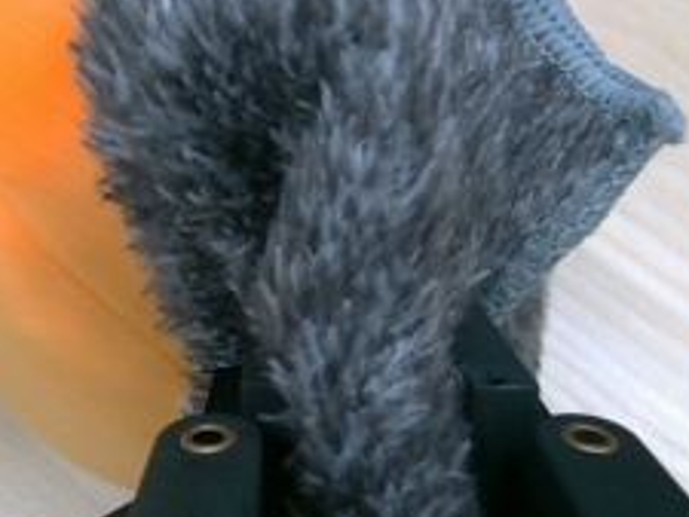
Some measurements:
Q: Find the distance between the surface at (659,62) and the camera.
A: 26.9 centimetres
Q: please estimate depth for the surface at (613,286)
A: 22.5 centimetres
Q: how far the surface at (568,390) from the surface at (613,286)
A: 4.1 centimetres
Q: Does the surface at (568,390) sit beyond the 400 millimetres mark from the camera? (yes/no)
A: No
